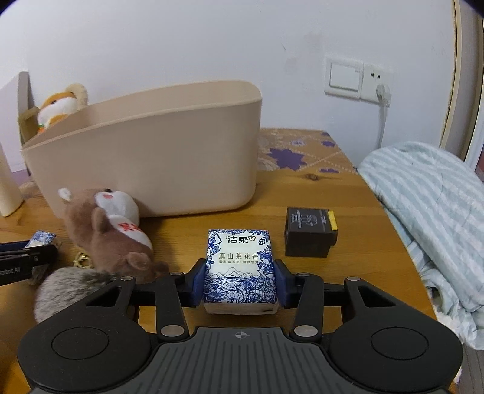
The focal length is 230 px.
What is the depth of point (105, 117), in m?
0.325
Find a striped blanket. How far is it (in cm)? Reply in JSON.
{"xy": [431, 196], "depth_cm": 24.8}
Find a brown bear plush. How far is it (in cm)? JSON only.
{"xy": [101, 219], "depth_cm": 15.1}
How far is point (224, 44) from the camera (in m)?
0.362
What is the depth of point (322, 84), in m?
0.404
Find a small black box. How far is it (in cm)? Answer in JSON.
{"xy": [311, 229], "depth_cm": 18.1}
